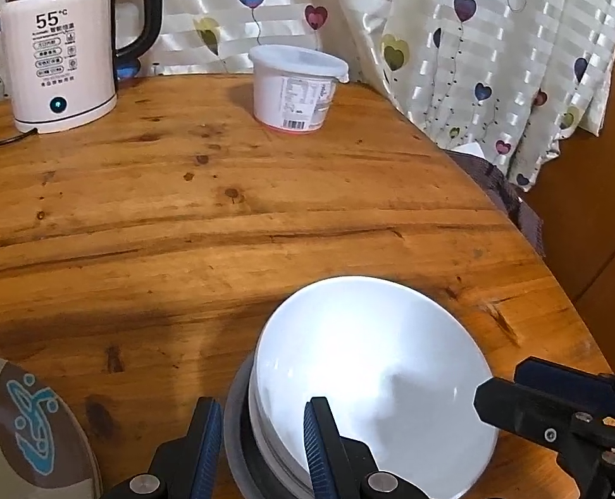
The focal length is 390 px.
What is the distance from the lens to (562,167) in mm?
882

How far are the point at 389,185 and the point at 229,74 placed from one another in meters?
0.355

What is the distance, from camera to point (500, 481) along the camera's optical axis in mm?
197

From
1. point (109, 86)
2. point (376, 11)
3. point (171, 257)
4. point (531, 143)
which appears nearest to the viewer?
point (171, 257)

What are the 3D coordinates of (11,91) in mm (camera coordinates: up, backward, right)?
(216, -349, -350)

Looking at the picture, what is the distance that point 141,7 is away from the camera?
444mm

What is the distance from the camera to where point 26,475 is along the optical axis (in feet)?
0.401

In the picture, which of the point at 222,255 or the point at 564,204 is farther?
the point at 564,204

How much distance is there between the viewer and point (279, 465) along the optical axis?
0.121 metres

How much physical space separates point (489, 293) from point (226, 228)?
23.7 centimetres

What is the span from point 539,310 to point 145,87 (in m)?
0.577

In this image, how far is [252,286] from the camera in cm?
27.0

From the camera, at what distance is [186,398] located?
0.654 ft

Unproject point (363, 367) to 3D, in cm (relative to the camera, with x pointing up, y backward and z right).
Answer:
(-5.4, -17.4, 2.7)

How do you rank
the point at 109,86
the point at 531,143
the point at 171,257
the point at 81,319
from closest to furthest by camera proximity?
the point at 81,319, the point at 171,257, the point at 109,86, the point at 531,143

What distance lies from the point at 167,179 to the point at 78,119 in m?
0.180

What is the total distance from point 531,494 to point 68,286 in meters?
0.356

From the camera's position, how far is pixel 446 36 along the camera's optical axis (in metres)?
0.731

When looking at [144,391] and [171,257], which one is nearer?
[144,391]

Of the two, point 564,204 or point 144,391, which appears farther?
point 564,204

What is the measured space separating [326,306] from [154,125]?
0.356m

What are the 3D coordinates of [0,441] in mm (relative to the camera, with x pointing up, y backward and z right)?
(-90, -129, -150)

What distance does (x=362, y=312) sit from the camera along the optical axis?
17.9cm
